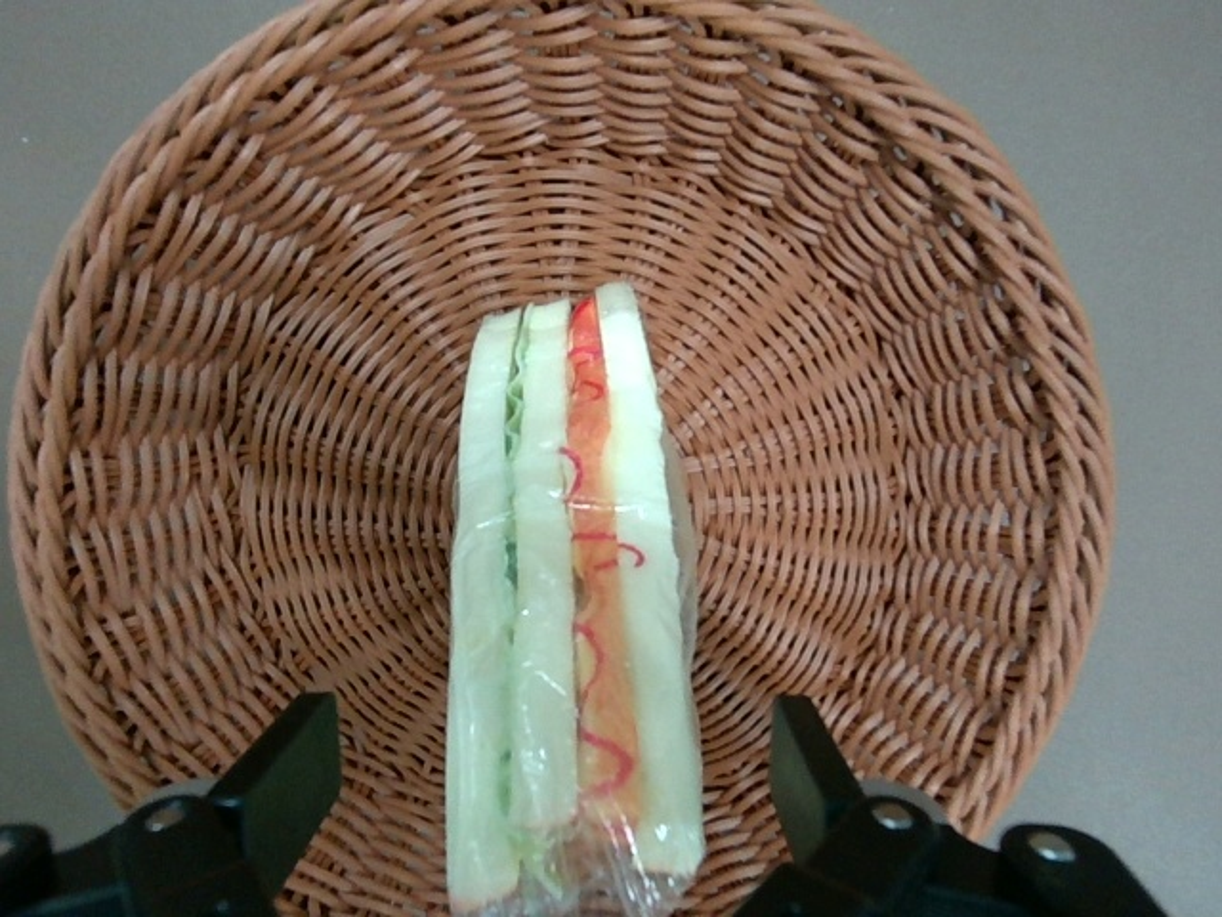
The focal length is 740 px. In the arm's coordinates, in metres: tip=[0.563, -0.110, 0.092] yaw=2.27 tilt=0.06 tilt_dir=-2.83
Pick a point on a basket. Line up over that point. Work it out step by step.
Basket: at (379, 172)
Spot straight below the gripper: (561, 705)
Gap right in the image ≈ -0.053 m
Gap up in the image ≈ 0.132 m
Image right, in the arm's axes = (cos(yaw), sin(yaw)) = (cos(2.27), sin(2.27)) = (-0.644, 0.765)
Image up, in the arm's axes = (-sin(yaw), cos(yaw)) = (-0.765, -0.644)
Move = gap right × image right + gap up × image up = -0.053 × (-0.644, 0.765) + 0.132 × (-0.765, -0.644) = (-0.067, -0.126) m
New position = tip + move = (0.563, -0.110) + (-0.067, -0.126) = (0.496, -0.236) m
Length of the move = √((-0.067)² + (-0.126)²) = 0.143 m
Lined up already (within 0.02 m)? 0.143 ≥ 0.02, so no
